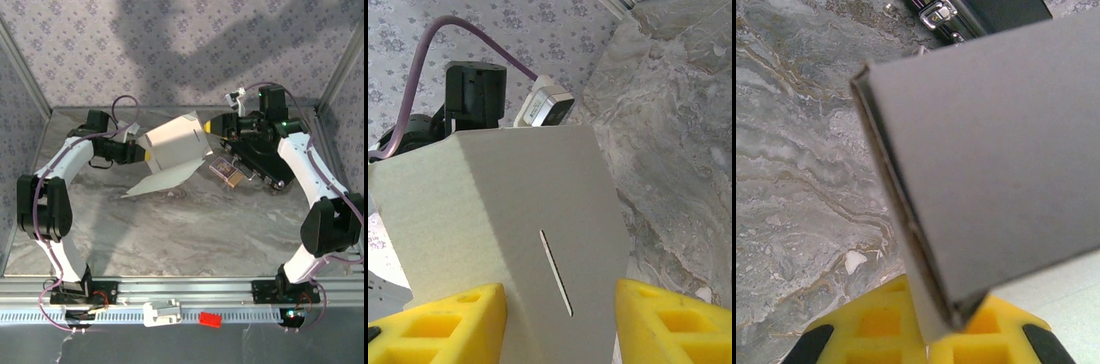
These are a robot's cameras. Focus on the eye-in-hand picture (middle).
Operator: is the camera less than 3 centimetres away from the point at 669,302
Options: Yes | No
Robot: No
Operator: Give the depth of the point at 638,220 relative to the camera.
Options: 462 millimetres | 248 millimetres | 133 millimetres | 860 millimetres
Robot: 462 millimetres
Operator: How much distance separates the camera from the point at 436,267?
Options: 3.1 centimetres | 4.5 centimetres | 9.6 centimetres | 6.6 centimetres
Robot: 9.6 centimetres
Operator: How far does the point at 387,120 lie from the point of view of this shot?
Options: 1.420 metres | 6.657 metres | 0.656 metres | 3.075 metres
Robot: 0.656 metres
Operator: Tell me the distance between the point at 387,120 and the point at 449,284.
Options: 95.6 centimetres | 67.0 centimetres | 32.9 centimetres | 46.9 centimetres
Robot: 67.0 centimetres
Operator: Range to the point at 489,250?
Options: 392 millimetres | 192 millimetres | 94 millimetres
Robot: 94 millimetres
